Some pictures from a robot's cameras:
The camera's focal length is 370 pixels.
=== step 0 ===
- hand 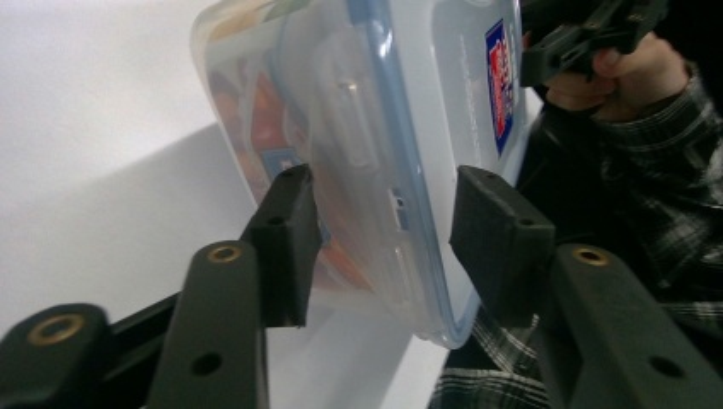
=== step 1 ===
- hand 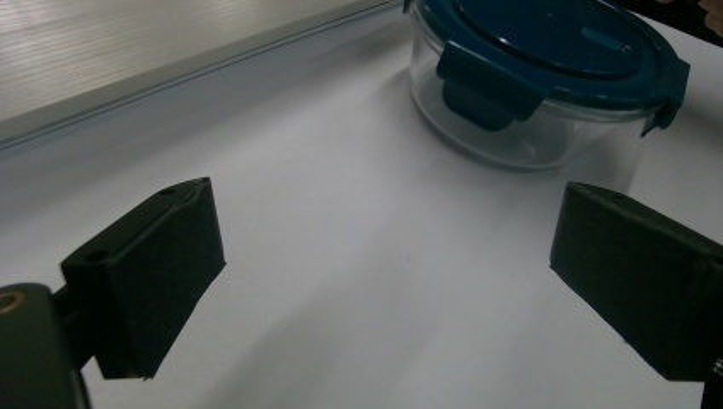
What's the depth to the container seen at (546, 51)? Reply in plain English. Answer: Along the camera's viewing axis, the container seen at (546, 51) is 7.1 inches out.
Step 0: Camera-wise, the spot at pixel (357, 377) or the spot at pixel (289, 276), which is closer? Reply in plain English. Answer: Of the spot at pixel (357, 377) and the spot at pixel (289, 276), the shallower in depth is the spot at pixel (289, 276).
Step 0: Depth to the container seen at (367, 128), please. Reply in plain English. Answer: Measured from the camera, the container seen at (367, 128) is 4.0 inches away.
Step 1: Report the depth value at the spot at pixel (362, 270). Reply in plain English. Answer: From the lens, the spot at pixel (362, 270) is about 6.5 inches away.
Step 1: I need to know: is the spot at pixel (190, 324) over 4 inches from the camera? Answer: Yes
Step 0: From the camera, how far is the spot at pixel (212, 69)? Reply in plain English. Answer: The range from the camera to the spot at pixel (212, 69) is 4.9 inches.
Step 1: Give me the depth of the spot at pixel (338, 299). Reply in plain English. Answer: The spot at pixel (338, 299) sits 6.1 inches from the camera.
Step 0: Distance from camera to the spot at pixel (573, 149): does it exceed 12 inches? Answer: Yes
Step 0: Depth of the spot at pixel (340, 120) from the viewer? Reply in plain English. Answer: The spot at pixel (340, 120) appears at a camera distance of 4.1 inches.
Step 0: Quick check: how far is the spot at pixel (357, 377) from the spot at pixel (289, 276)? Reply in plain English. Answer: The direct distance between the spot at pixel (357, 377) and the spot at pixel (289, 276) works out to 5.1 inches.
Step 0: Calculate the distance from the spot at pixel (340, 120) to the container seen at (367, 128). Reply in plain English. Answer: Measured point to point, the spot at pixel (340, 120) and the container seen at (367, 128) are 0.3 inches apart.
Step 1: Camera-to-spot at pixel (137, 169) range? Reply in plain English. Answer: The distance from the camera to the spot at pixel (137, 169) is 6.9 inches.
